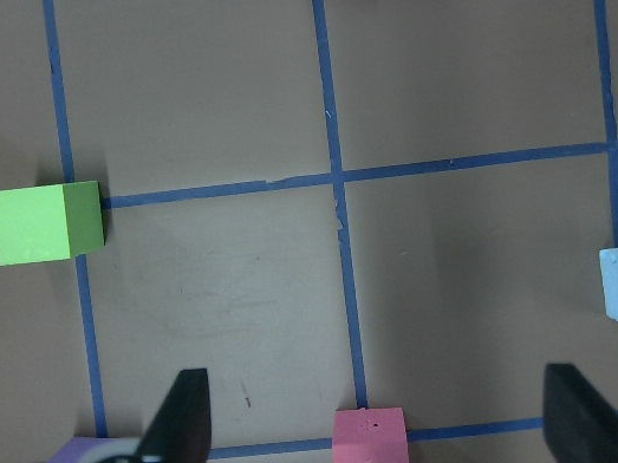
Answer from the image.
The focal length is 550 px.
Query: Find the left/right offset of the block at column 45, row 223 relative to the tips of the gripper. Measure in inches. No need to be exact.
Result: 10in to the left
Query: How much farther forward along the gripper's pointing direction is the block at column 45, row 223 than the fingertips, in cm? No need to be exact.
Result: about 27cm
